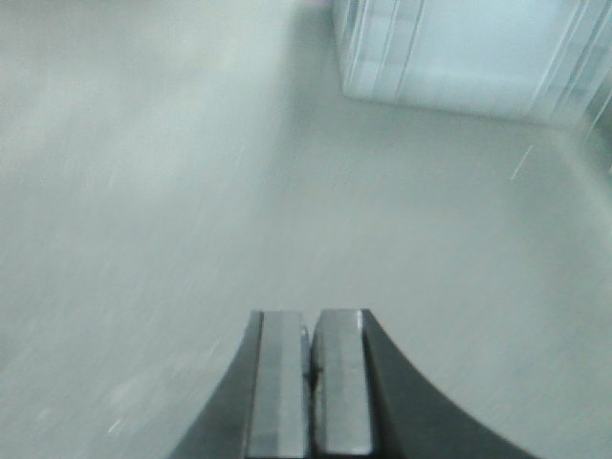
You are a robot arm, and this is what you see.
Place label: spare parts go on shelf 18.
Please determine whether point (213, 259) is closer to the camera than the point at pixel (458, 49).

yep

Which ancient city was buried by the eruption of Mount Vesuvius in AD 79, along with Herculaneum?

Pompeii

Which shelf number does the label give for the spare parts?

Shelf 18

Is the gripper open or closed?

Closed, or very nearly so

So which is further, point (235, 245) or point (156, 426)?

point (235, 245)

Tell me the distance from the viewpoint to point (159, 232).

16.5 inches

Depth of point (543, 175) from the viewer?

24.3 inches

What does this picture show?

A blurry view of a plain grey-green surface with a gripper's two fingers at the bottom edge and a pale, boxy object near the top right.

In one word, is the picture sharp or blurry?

Blurry

